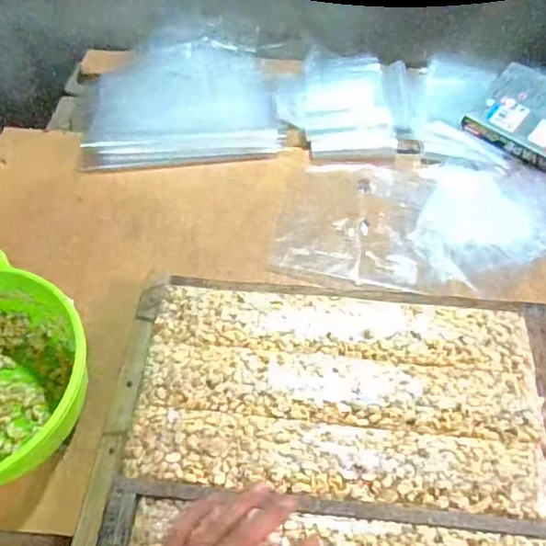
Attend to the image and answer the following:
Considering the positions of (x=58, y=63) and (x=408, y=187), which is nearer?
(x=408, y=187)

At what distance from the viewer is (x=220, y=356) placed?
51.1 centimetres

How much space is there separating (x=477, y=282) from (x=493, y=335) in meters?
0.13

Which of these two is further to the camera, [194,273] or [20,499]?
[194,273]

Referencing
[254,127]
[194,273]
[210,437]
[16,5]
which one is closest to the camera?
[210,437]

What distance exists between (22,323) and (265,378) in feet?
0.92

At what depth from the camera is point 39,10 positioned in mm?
859

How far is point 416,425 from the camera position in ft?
1.56

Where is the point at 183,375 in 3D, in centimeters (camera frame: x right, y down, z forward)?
(-8.5, 9.7, 50.1)

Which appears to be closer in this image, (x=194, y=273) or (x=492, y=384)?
(x=492, y=384)

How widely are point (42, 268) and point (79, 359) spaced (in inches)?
7.89

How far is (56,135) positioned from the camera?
76.1 centimetres

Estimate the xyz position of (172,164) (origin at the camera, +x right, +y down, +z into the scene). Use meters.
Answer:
(-0.143, -0.153, 0.749)

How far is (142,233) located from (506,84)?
1.837ft

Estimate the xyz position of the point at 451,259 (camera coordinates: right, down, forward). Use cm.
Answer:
(21.5, -1.6, 63.5)

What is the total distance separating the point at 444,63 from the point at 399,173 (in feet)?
0.78

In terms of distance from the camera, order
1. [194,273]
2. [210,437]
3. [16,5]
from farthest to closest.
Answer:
[16,5] → [194,273] → [210,437]

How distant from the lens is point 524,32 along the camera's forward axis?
780 millimetres

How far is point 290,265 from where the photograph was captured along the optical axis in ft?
2.15

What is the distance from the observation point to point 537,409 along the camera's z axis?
0.48 meters

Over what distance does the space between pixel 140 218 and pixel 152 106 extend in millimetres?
203

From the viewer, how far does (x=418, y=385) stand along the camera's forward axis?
1.620ft

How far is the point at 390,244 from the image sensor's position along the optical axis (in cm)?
65.4
